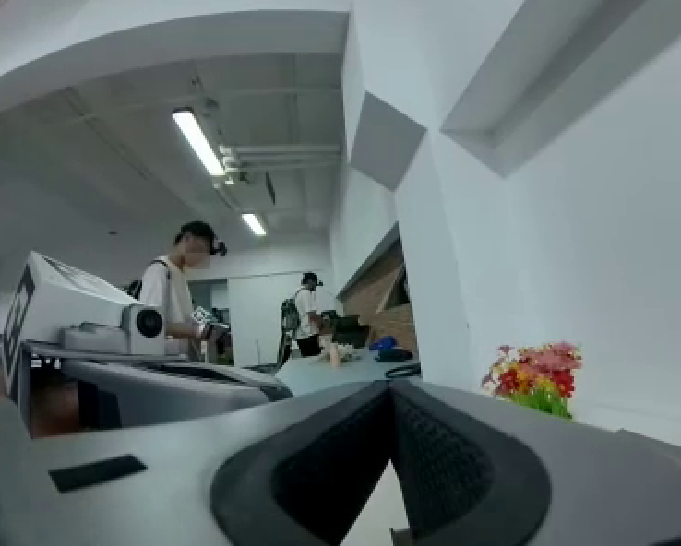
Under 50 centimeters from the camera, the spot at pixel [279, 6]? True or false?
false
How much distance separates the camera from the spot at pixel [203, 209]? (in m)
That's 5.08 meters.
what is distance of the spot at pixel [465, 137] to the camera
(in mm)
It's roughly 653 millimeters from the lens.
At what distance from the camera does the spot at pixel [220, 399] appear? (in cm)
The depth is 9 centimeters.
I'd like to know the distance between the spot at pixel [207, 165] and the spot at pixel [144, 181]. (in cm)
About 179 centimeters.
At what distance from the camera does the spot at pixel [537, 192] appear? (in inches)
Depth: 21 inches.
